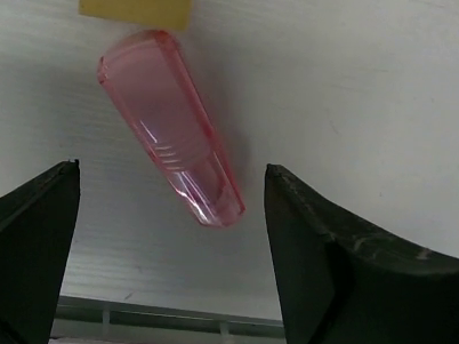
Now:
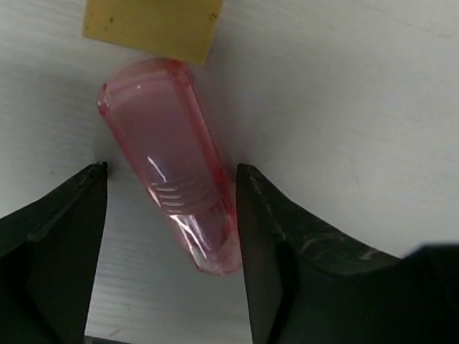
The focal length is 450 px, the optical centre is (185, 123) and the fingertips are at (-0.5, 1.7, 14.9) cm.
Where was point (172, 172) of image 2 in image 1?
[166, 131]
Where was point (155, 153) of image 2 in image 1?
[150, 116]
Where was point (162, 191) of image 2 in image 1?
[159, 150]
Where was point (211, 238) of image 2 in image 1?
[208, 191]
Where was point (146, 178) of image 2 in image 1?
[144, 139]
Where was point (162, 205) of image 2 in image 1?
[161, 163]
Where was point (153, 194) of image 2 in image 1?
[152, 154]
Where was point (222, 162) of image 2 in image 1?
[210, 123]
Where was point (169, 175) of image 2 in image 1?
[163, 135]
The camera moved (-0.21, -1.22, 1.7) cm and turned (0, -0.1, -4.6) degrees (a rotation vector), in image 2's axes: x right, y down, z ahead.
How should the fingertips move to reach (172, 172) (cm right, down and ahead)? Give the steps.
Same point in image 1: (166, 131)
Lens distortion: small
Corrected for the turn = (166, 131) rotated by (0, 0.1, 4.6) degrees = (166, 129)
Shift in y = 129 - 172 = -43 px
Pixels from centre = 129 - 123 = 6 px
Depth = (focal length * move down - pixels from centre * move ahead) / shift = (450 * (-1.22) - 6 * 1.7) / (-43) = (-549 - 10.2) / (-43) = -559.2 / (-43) = 13.0 cm
Right of the camera = (x - centre x) * depth / focal length = (172 - 185) * 13.0 / 450 = -0.4 cm
Down from the camera = (y - centre y) * depth / focal length = (172 - 123) * 13.0 / 450 = 1.4 cm
From the fingertips = (right, down, depth) - fingertips = (-0.4, 1.4, 13.0) - (-0.5, 1.7, 14.9) = (0.1, -0.3, -1.9) cm
Between the fingers? maybe
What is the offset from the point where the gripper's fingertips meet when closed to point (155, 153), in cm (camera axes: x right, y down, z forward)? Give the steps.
Same point in image 1: (150, 116)
Lens distortion: small
Corrected for the turn = (150, 116) rotated by (0, 0.1, 4.6) degrees = (151, 113)
Shift in y = 113 - 153 = -40 px
Pixels from centre = 113 - 123 = -10 px
Depth = (focal length * move down - pixels from centre * move ahead) / shift = (450 * (-1.22) - (-10) * 1.7) / (-40) = (-549 - (-17)) / (-40) = -532 / (-40) = 13.3 cm
Right of the camera = (x - centre x) * depth / focal length = (155 - 185) * 13.3 / 450 = -0.9 cm
Down from the camera = (y - centre y) * depth / focal length = (153 - 123) * 13.3 / 450 = 0.9 cm
From the fingertips = (right, down, depth) - fingertips = (-0.9, 0.9, 13.3) - (-0.5, 1.7, 14.9) = (-0.4, -0.8, -1.6) cm
Between the fingers? maybe
